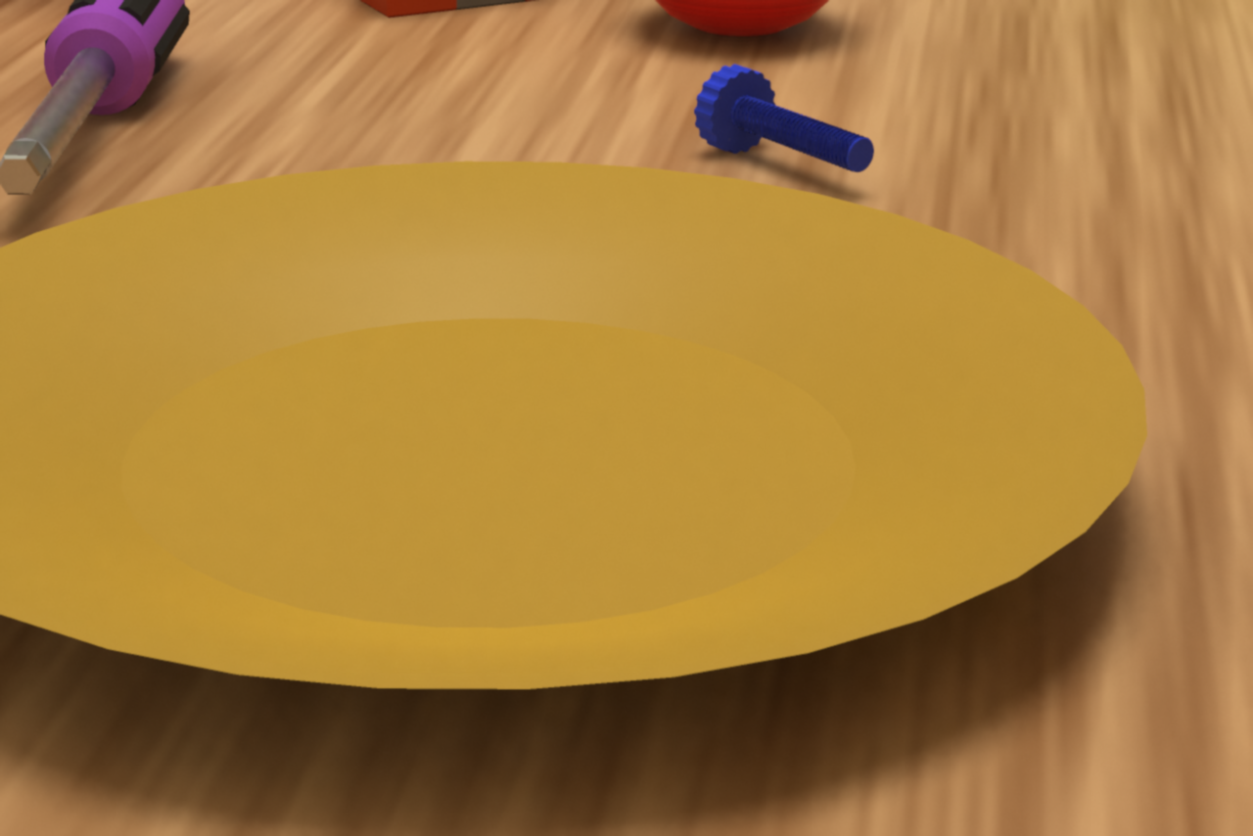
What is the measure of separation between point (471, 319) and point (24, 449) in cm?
9.7

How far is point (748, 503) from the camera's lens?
1.257 ft

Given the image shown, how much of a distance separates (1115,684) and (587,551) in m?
0.08

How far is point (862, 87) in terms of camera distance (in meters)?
0.61

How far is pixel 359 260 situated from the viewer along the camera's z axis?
1.512ft

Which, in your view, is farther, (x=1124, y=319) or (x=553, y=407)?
(x=1124, y=319)

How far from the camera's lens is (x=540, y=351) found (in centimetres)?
43.9

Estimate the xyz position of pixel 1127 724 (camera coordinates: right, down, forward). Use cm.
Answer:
(6.7, 4.1, 33.2)

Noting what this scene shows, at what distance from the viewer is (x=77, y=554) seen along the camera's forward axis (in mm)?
351

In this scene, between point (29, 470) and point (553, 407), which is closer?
point (29, 470)

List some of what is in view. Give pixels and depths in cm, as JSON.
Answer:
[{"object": "bolt", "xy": [755, 116], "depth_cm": 54.6}]

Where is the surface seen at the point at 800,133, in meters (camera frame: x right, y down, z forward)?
(0.038, -0.062, 0.536)

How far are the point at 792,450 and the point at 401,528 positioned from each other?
6.8 centimetres

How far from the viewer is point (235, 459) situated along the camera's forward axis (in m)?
0.40

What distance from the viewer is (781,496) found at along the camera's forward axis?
1.265 feet

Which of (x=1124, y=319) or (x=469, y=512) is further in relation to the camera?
(x=1124, y=319)

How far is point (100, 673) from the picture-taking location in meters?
0.34

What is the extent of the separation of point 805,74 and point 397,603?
0.30m
